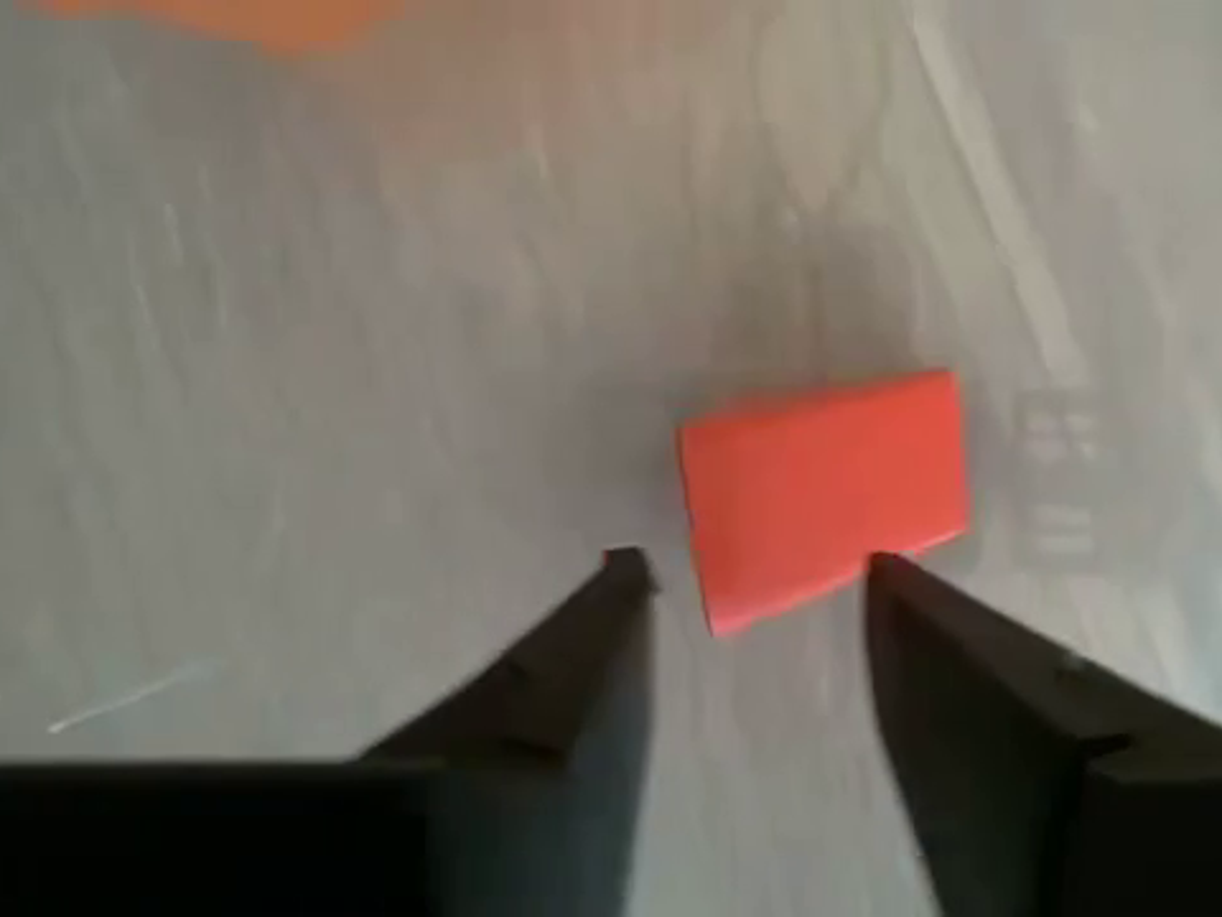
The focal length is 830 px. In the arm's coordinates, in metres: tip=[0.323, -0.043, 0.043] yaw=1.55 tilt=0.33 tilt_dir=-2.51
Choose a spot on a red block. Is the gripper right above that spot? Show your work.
Red block: pixel (818, 472)
Where the gripper would land: (760, 575)
Offset right in the image ~ 0.008 m
Offset up in the image ~ 0.014 m
Image right, in the arm's axes = (cos(yaw), sin(yaw)) = (cos(1.55), sin(1.55)) = (0.021, 1.000)
Image up, in the arm's axes = (-sin(yaw), cos(yaw)) = (-1.000, 0.021)
Move = offset right * image right + offset up * image up = 0.008 * (0.021, 1.000) + 0.014 * (-1.000, 0.021) = (-0.014, 0.008) m
Target = tip + move = (0.323, -0.043) + (-0.014, 0.008) = (0.309, -0.035) m
Distance to move = sqrt((-0.014)**2 + 0.008**2) = 0.016 m
Lined up (within 0.02 m)? 0.016 < 0.02, so yes
